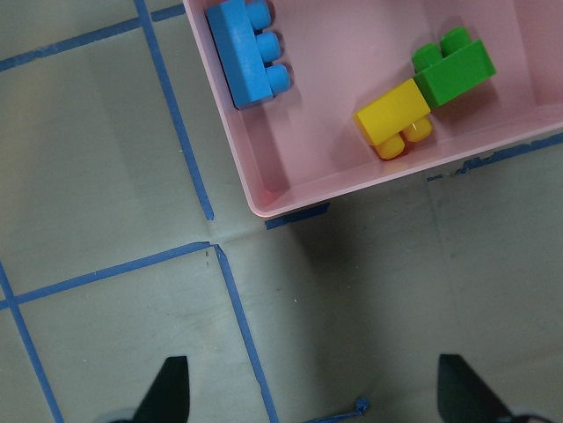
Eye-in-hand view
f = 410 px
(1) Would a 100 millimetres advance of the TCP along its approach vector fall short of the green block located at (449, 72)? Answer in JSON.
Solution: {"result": true}
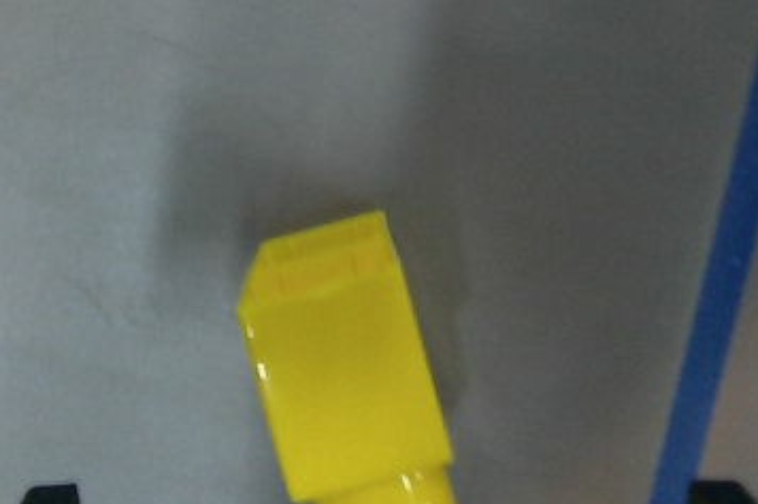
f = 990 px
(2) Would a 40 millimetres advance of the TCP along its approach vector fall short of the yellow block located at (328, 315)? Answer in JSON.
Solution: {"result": false}
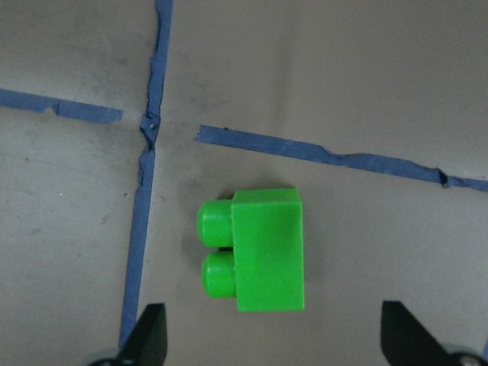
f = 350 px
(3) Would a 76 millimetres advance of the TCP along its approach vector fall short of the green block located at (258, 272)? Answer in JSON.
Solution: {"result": false}
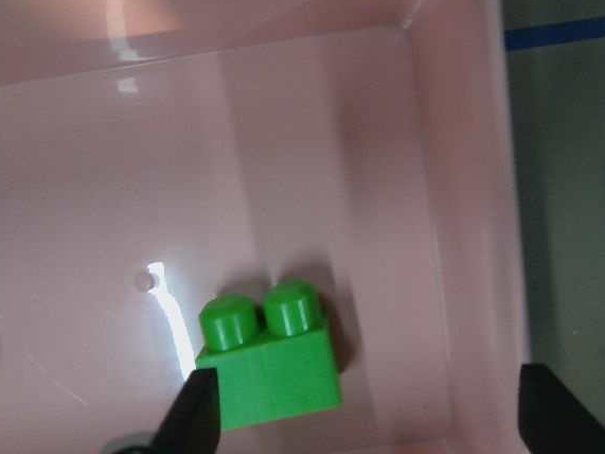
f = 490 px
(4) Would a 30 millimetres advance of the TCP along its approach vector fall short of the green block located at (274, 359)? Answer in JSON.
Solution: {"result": true}
